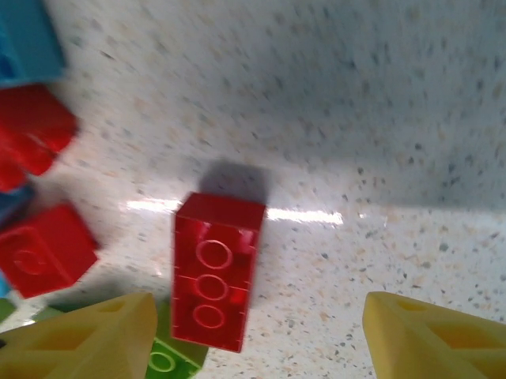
> In this gripper camera view, is the upturned red brick at pixel <215, 268> narrow enough to fit between fingers that open to 16 millimeters? Reply YES or NO.
NO
> Considering only the image's vertical axis, to reach the lime brick at pixel <170, 359>, which way does the upturned red brick at pixel <215, 268> need to move?
down
> Without touching the camera, which way should the lime brick at pixel <170, 359> be moved sideways so that it's centred horizontally in the frame?
right
